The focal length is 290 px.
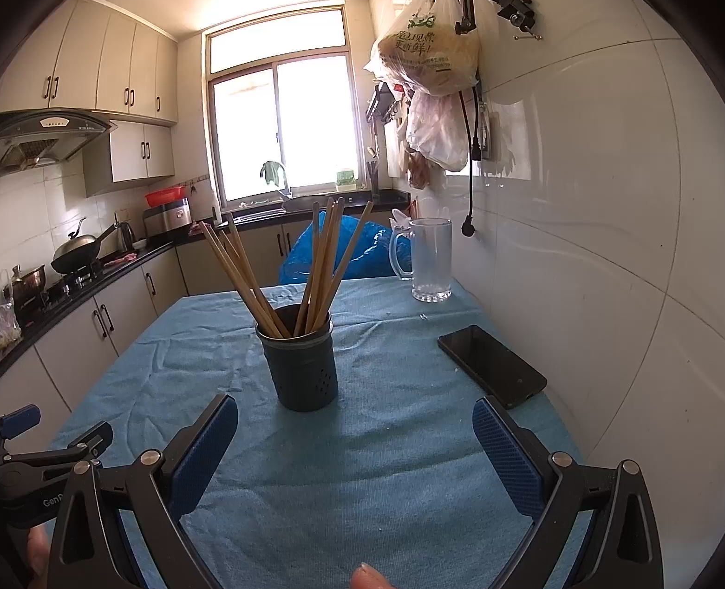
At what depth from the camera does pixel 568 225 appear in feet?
1.162

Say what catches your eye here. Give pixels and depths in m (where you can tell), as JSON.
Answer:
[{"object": "glass mug", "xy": [430, 260]}, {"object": "holder", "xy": [300, 365], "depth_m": 0.273}, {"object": "black phone", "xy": [493, 365], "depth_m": 0.334}, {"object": "blue plastic bag", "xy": [342, 249]}]

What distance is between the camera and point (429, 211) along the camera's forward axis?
3.770 ft

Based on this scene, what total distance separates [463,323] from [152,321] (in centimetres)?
149.6

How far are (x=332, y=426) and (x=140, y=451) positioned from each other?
0.242 m

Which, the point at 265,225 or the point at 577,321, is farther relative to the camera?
the point at 265,225

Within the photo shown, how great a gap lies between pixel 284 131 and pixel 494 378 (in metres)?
2.168

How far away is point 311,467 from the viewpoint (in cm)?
22.9

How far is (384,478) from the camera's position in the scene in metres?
0.213

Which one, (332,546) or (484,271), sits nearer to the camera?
(332,546)

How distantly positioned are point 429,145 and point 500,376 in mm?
617

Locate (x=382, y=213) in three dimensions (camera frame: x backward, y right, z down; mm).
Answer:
(-1505, 111, -437)

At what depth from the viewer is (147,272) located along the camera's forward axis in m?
1.208

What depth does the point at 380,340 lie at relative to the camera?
425 mm

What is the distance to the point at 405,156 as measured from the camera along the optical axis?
3.302 ft

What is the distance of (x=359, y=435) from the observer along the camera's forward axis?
264mm

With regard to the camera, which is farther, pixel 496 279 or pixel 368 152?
pixel 368 152

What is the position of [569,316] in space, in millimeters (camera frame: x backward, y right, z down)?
(-373, 336, 29)
